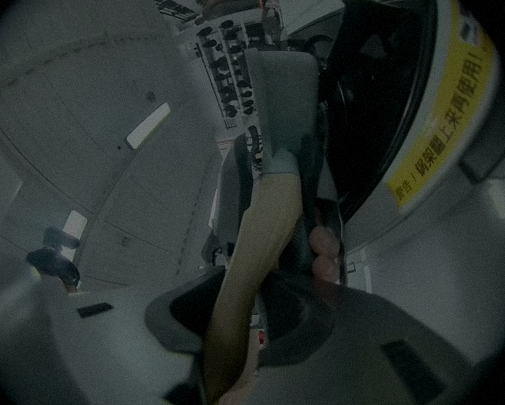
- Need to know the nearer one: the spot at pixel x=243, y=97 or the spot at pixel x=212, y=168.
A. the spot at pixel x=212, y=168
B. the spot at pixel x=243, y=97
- B. the spot at pixel x=243, y=97
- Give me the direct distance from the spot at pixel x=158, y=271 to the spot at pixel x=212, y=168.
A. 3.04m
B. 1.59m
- A. 3.04m
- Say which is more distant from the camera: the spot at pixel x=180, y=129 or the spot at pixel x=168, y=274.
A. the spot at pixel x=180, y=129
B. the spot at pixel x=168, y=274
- A. the spot at pixel x=180, y=129
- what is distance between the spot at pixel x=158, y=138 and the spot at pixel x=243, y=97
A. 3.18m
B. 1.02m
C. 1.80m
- C. 1.80m
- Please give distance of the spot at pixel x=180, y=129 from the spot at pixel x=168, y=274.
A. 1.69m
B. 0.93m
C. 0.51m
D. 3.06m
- D. 3.06m
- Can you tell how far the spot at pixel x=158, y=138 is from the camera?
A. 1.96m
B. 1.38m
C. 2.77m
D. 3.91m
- A. 1.96m
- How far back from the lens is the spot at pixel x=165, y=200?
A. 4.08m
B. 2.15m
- B. 2.15m
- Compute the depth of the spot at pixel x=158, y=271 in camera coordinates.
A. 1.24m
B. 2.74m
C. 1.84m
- C. 1.84m
